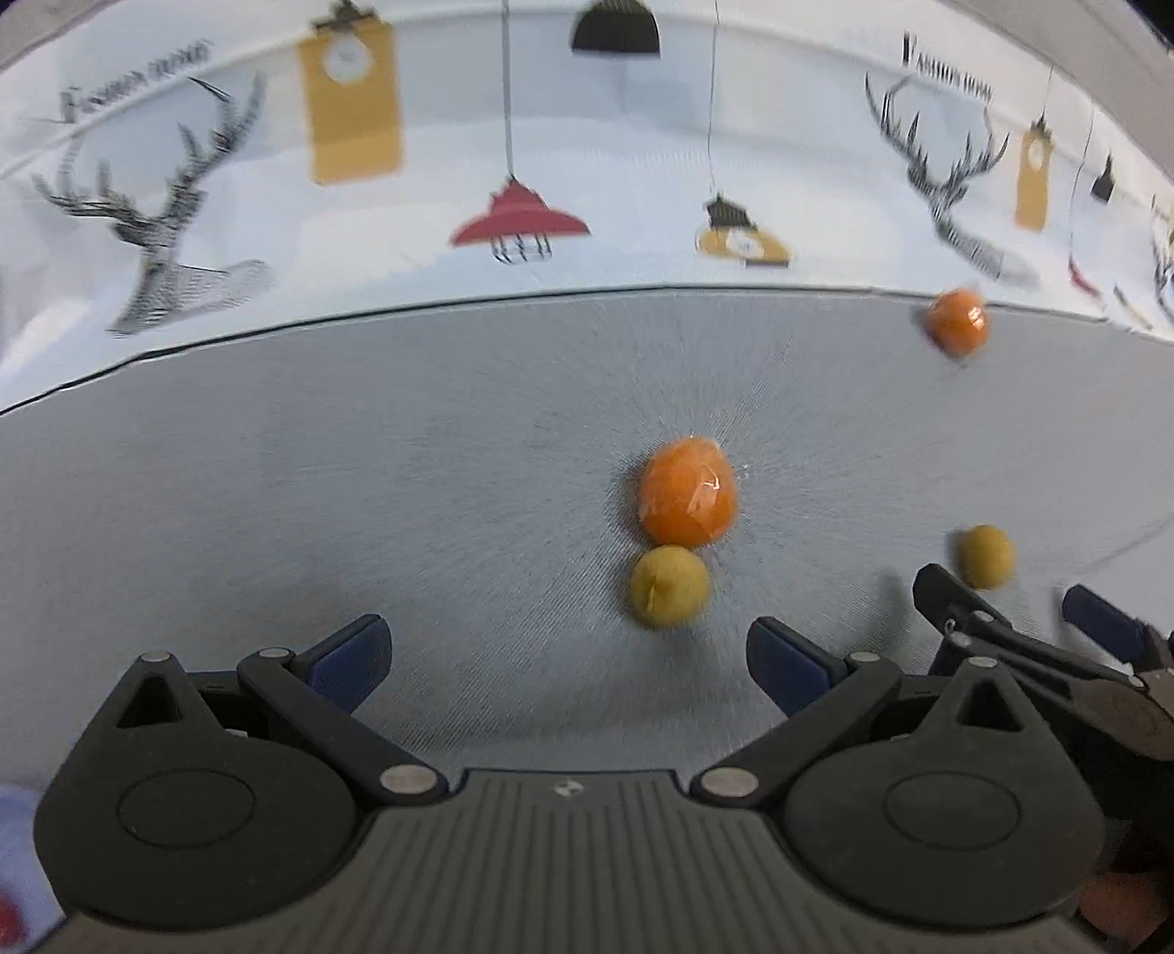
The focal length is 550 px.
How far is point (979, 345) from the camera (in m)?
0.251
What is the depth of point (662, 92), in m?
0.282
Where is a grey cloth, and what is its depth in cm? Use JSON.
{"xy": [293, 478], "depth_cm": 20.1}
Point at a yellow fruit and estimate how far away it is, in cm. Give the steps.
Location: (670, 587)
Edge pixels: (627, 587), (711, 587)
Span in the image = 711 - 627 = 84 px
Actual span ≈ 2.7 cm
Depth = focal length × actual span / span in the image = 550 × 2.7 / 84 = 17.7 cm
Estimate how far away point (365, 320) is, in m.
0.252
